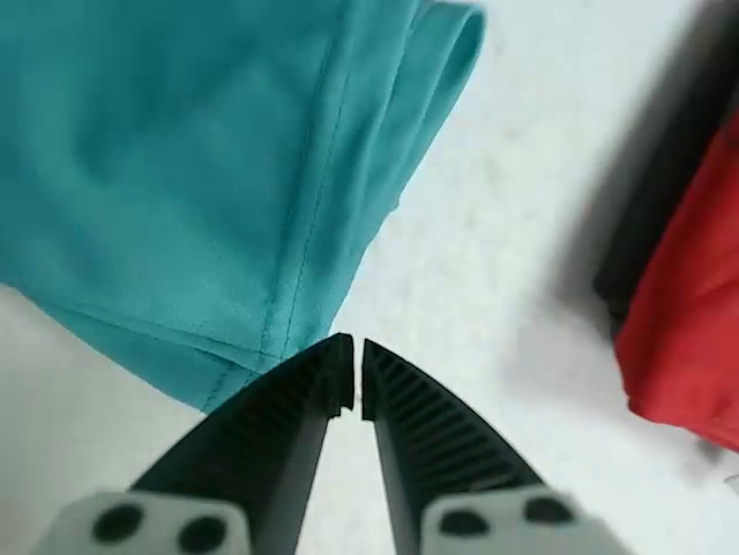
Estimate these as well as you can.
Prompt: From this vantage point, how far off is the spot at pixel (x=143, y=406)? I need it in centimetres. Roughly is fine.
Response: 18 centimetres

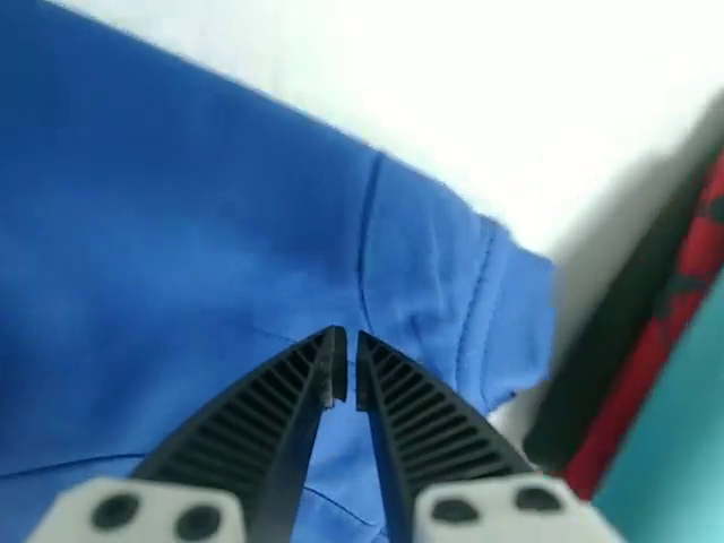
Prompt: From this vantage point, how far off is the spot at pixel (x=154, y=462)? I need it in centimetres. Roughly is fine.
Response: 8 centimetres

